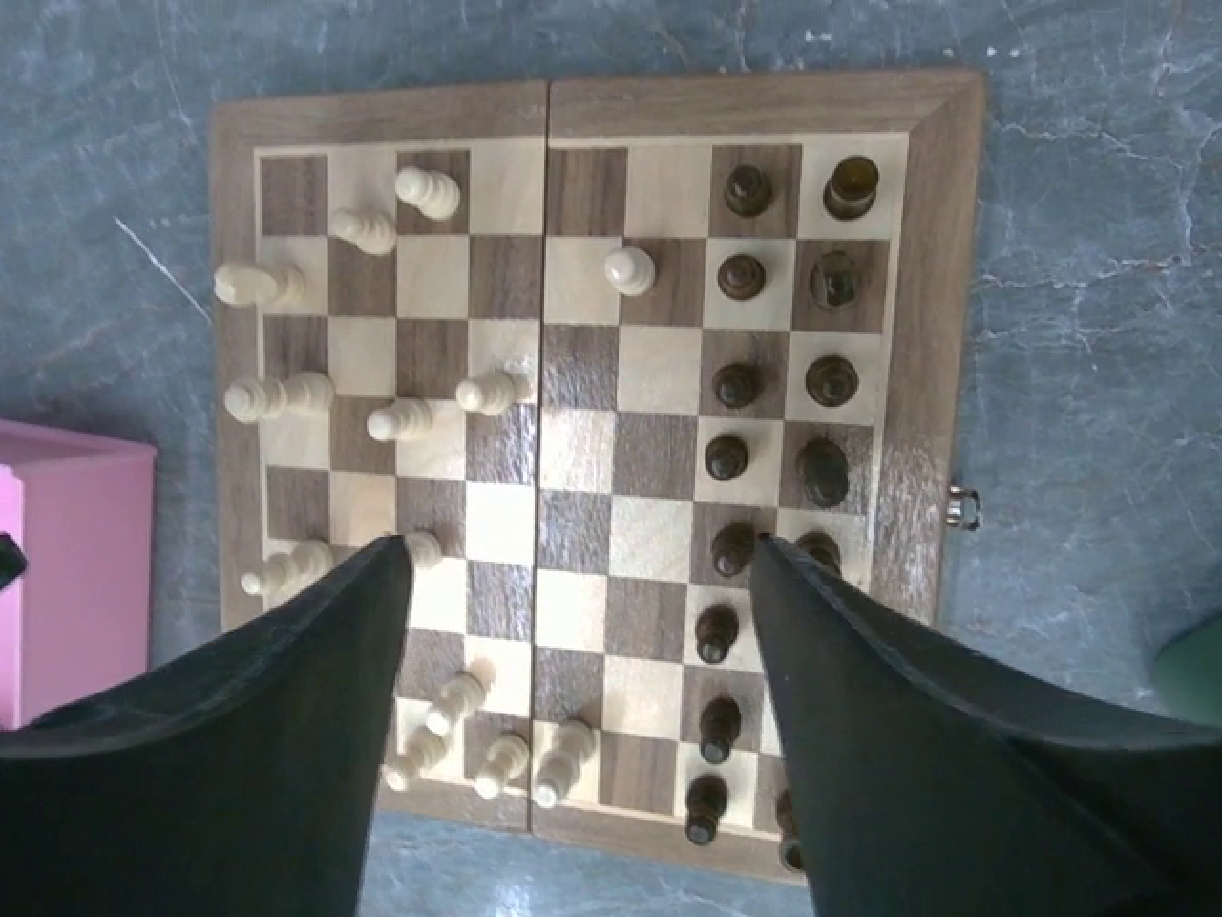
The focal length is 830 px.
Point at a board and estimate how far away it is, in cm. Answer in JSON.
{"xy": [568, 501], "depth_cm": 30.7}
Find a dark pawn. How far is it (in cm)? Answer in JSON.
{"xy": [709, 791], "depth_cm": 30.2}
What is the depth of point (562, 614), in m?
0.314
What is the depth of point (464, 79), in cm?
32.3
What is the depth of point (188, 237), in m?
0.364
